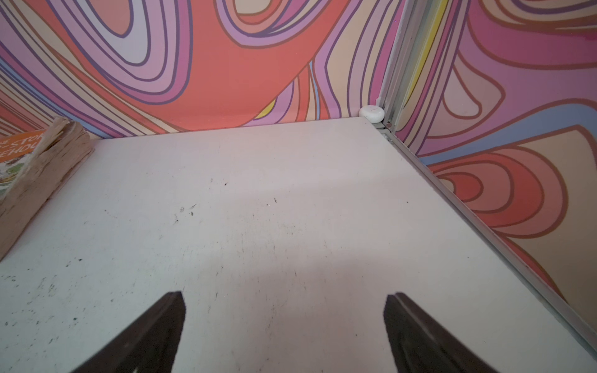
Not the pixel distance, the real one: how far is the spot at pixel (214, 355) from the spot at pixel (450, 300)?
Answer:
19.2 cm
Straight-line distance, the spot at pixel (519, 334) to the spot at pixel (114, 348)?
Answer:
25.3 cm
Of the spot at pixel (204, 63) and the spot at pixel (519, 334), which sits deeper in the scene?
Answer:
the spot at pixel (204, 63)
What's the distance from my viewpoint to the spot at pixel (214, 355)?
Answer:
14.9 cm
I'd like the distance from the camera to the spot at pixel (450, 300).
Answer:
17.5 cm
